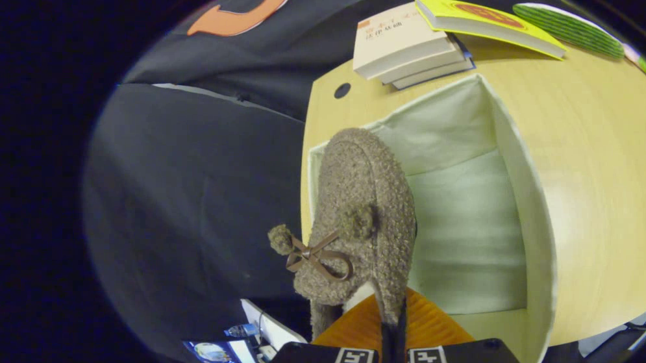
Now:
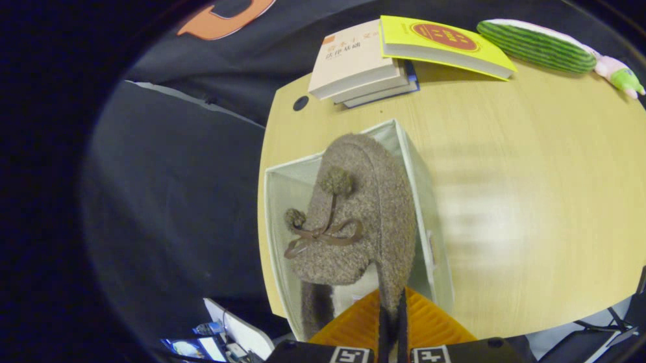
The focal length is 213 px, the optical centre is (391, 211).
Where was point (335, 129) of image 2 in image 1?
[385, 113]
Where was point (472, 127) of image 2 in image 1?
[543, 107]
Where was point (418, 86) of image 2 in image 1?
[473, 63]
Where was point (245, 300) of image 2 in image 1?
[285, 300]
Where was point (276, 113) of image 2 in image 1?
[315, 105]
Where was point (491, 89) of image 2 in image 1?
[549, 68]
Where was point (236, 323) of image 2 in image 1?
[272, 324]
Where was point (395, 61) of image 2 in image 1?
[447, 35]
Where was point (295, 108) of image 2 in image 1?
[336, 96]
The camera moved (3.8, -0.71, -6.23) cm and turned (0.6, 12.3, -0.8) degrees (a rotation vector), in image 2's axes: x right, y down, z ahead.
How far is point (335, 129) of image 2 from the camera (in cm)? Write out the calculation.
Same point in image 1: (385, 113)
Lens distortion: too large to triangulate
Depth ~ 43.6 cm
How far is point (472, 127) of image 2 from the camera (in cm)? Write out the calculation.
Same point in image 1: (543, 107)
Lens distortion: too large to triangulate
Depth ~ 34.0 cm
